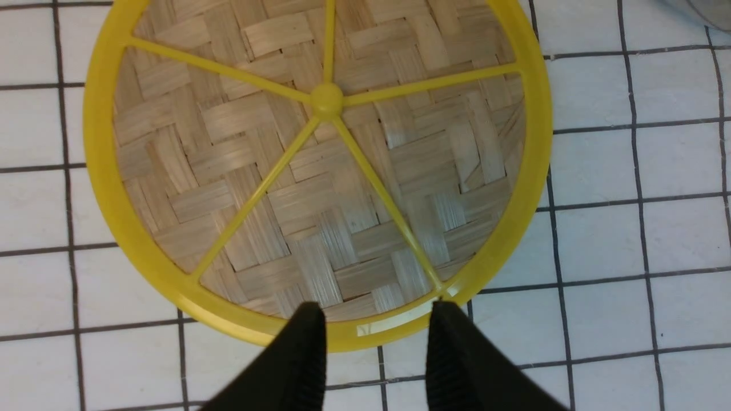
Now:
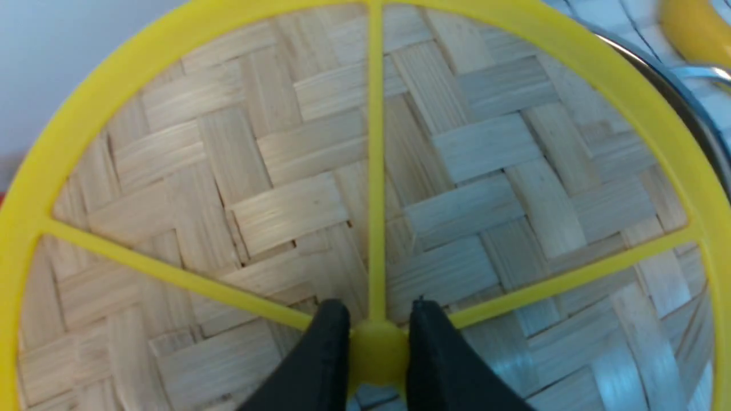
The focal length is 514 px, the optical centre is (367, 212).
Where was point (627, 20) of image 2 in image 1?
out of view
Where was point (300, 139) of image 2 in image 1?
out of view
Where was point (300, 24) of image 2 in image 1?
out of view
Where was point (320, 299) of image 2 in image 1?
moved
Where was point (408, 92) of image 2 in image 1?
out of view
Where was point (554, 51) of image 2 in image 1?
out of view
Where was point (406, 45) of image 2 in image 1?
out of view
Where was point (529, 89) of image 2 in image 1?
out of view
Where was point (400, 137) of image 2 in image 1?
out of view
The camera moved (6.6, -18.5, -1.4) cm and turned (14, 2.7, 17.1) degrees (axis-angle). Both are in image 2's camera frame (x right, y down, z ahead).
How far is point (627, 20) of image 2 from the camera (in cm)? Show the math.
Same point in image 1: out of view, so can't triangulate
Depth by eye ≈ 41.8 cm
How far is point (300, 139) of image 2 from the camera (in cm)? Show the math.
Same point in image 1: out of view, so can't triangulate
Depth by eye ≈ 12.2 cm
